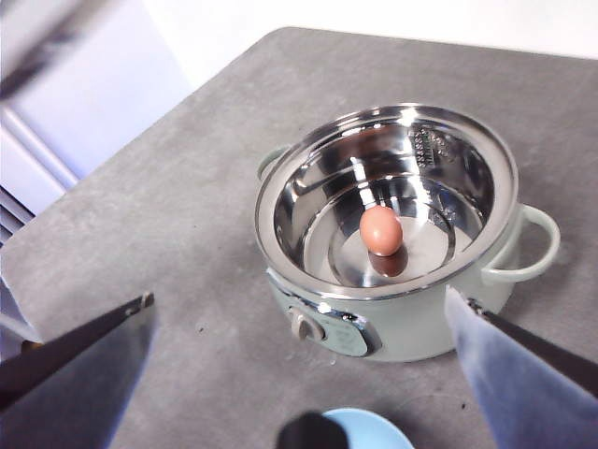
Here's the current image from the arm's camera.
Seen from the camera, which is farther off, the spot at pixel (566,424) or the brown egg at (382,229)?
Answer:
brown egg at (382,229)
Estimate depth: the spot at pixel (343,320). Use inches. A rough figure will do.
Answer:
13
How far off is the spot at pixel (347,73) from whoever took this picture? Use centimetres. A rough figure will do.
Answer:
78
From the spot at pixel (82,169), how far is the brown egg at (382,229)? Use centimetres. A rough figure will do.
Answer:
137
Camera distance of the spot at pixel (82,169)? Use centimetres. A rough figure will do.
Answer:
147
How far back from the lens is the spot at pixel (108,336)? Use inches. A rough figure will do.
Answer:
4
